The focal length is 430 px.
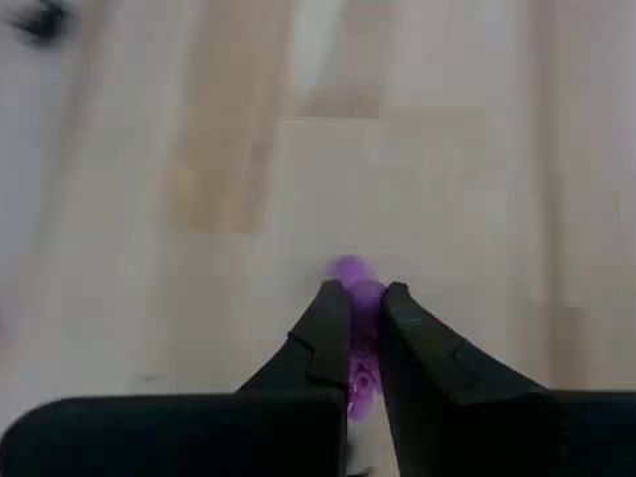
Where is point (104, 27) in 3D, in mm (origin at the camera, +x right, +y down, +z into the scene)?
(-97, -96, 198)

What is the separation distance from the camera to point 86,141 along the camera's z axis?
0.602 feet

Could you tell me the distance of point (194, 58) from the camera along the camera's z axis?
7.28 inches

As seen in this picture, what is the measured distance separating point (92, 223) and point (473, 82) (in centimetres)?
15.8

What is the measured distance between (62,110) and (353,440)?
7.05 inches

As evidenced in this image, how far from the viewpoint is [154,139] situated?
0.584 feet

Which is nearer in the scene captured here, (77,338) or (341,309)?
(341,309)

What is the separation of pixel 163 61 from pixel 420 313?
0.528 ft

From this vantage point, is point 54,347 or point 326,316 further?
point 54,347

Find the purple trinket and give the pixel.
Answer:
(353,280)

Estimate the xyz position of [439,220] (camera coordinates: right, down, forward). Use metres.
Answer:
(0.042, -0.006, 0.149)

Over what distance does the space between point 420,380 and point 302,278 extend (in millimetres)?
87

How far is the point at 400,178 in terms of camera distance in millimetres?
156

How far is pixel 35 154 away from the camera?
186 mm

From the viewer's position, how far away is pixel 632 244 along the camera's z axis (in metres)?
0.14

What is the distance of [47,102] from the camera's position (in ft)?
0.63

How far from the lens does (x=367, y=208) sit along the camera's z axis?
0.509 feet

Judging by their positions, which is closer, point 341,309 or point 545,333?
point 341,309
